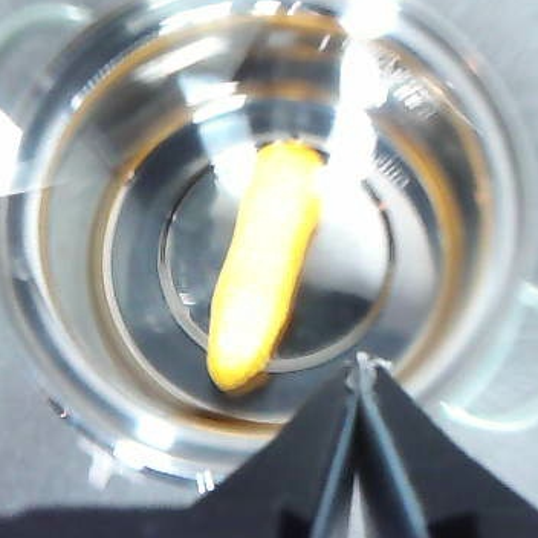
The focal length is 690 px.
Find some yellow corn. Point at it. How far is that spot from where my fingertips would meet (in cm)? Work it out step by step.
Where the fingertips would meet: pixel (366, 378), depth: about 13.4 cm
Yellow corn: pixel (278, 216), depth: about 35.1 cm
Forward = object depth - fingertip depth = 35.1 - 13.4 = 21.7 cm
Right of the fingertips: about -4.5 cm
Down from the fingertips: about -4.1 cm
Straight-line distance = sqrt(forward^2 + right^2 + down^2) = sqrt(21.7^2 + (-4.5)^2 + (-4.1)^2) = 22.5 cm
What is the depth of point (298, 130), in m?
0.398
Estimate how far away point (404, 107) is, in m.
0.369
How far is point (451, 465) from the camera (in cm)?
9.0
